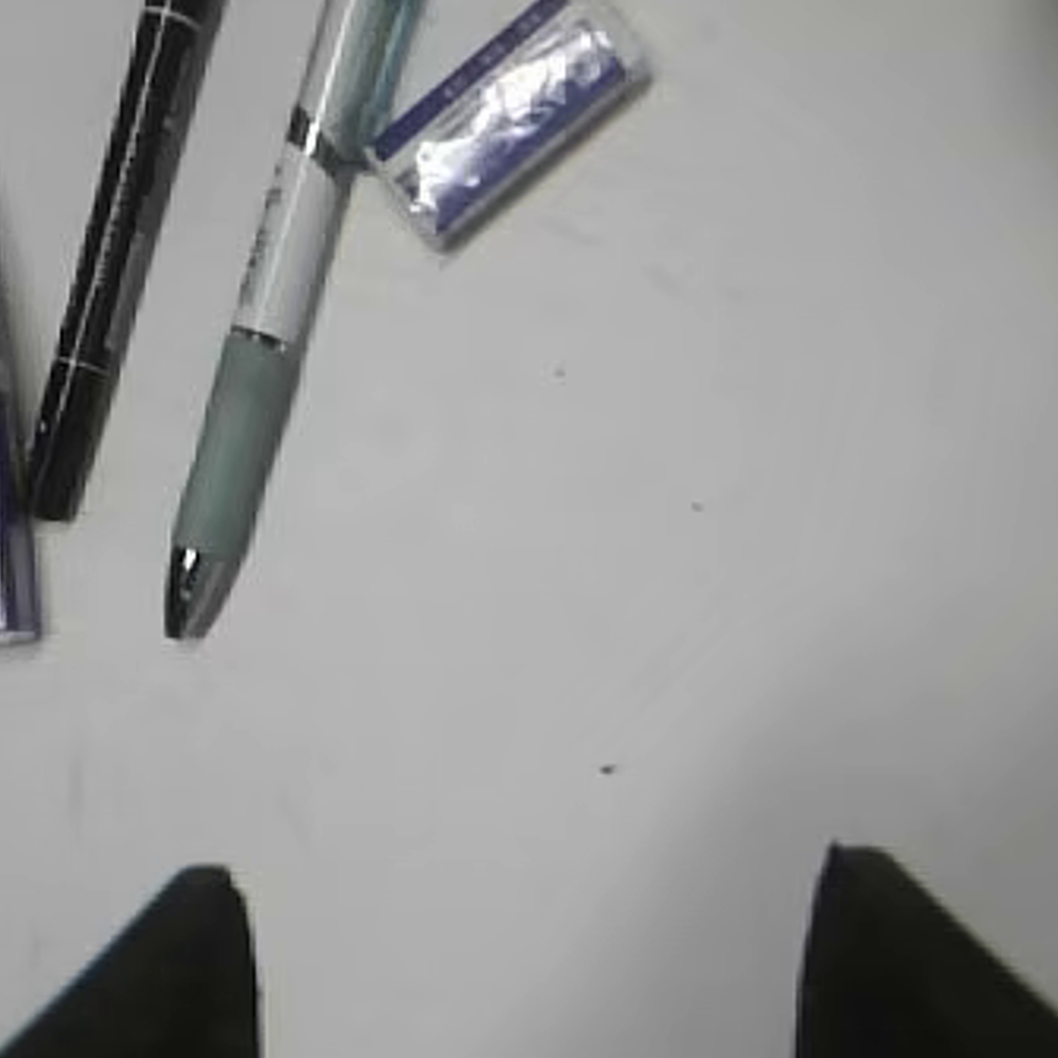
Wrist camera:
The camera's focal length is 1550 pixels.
For a two-finger grasp, how wide is the eraser at (563, 64)? A rough figure will do. Use a full sentence.

A gripper closing on the eraser at (563, 64) needs an opening of about 2 cm.

I'm curious how long the eraser at (563, 64) is. A rough figure will do. Use a full sentence.

Taking its longest dimension, the eraser at (563, 64) measures about 5 cm.

What's the length of the vector from the black pen at (137, 216) to the eraser at (563, 64)? A rough figure will do. Use a full sentence.

The distance from the black pen at (137, 216) to the eraser at (563, 64) is 8 cm.

